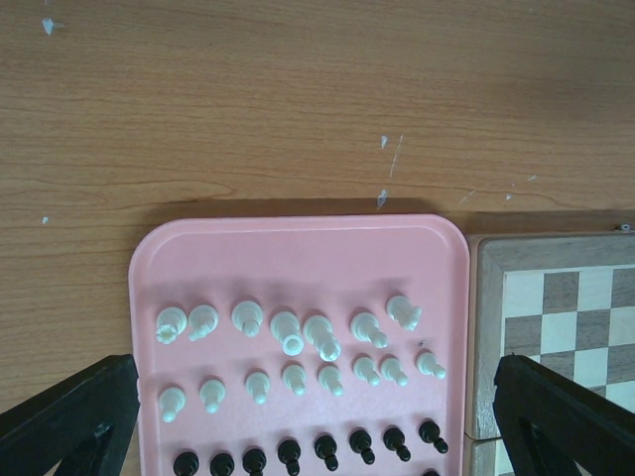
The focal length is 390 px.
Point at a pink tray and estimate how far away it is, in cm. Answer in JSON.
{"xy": [335, 267], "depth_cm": 26.0}
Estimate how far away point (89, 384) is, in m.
0.076
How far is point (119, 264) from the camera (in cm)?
23.3
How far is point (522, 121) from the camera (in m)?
0.283
